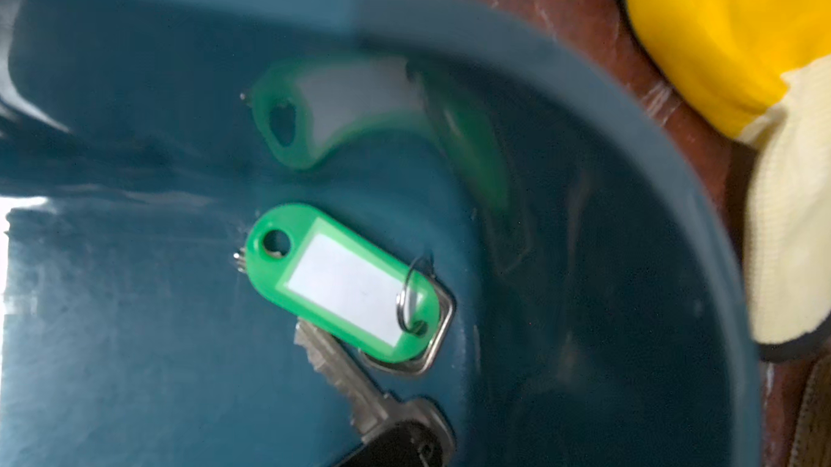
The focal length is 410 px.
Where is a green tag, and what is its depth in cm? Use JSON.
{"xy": [316, 270], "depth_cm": 9.4}
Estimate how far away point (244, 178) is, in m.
0.089
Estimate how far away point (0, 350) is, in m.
0.083
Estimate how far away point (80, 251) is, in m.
0.085
